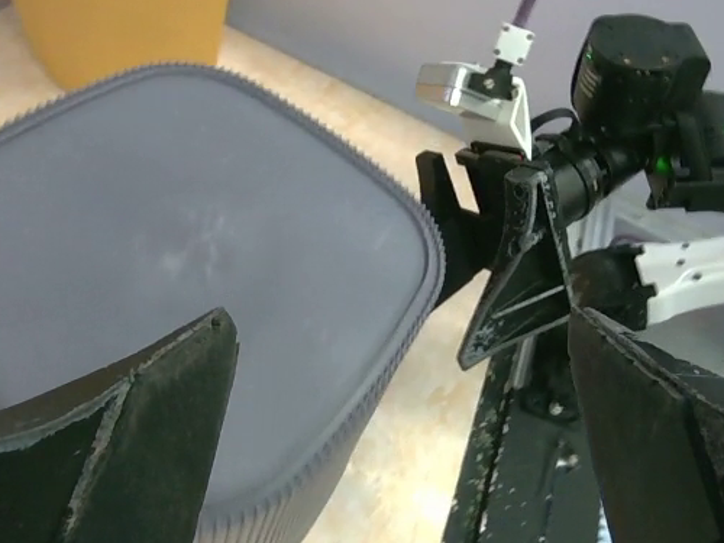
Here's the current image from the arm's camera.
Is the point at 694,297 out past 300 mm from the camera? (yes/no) yes
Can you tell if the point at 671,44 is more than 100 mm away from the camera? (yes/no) yes
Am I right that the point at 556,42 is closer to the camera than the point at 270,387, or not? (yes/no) no
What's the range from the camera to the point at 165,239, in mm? 247 mm
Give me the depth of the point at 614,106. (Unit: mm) 331 mm
